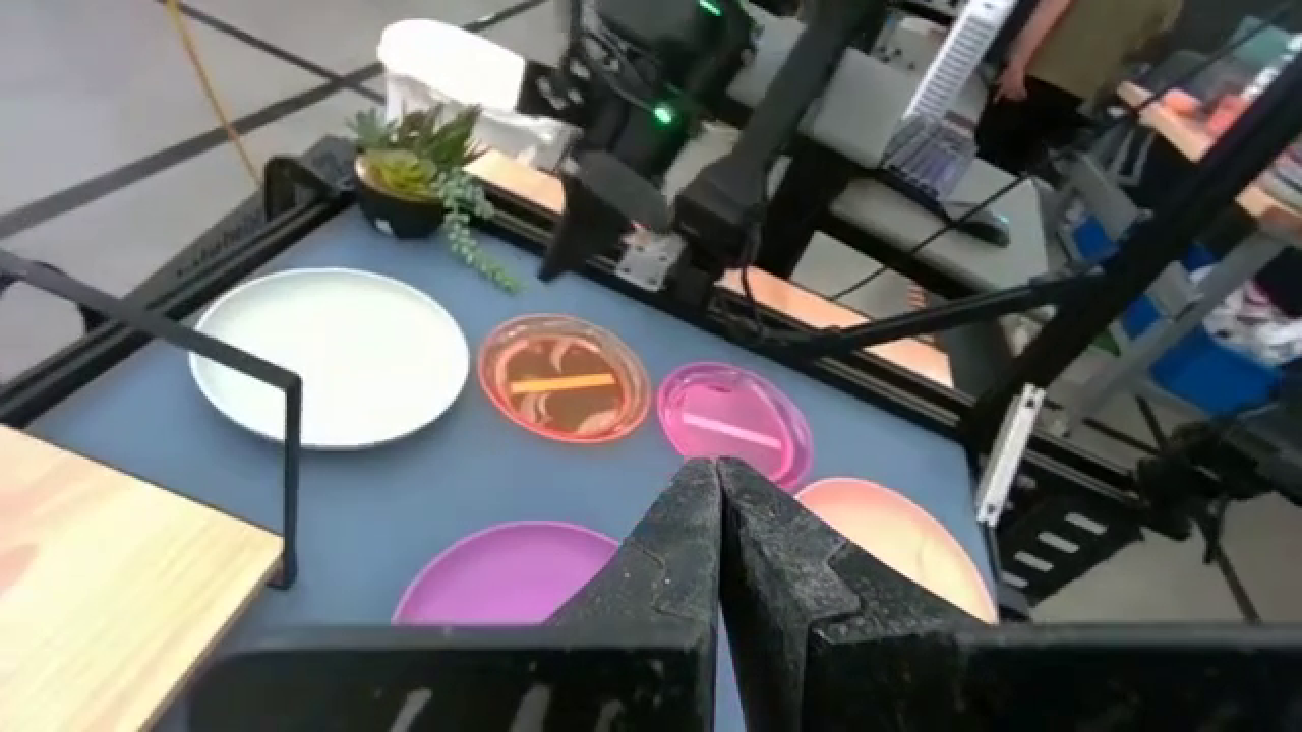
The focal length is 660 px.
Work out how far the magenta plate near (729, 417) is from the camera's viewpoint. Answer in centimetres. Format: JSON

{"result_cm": 64.5}

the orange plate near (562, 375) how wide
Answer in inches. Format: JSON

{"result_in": 6.3}

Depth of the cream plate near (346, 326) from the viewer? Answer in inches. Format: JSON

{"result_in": 22.0}

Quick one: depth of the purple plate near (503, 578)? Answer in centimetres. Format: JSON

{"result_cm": 43.9}

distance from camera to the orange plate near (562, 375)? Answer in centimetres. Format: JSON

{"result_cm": 60.8}

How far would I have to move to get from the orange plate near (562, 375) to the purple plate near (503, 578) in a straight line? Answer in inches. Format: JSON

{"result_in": 8.5}

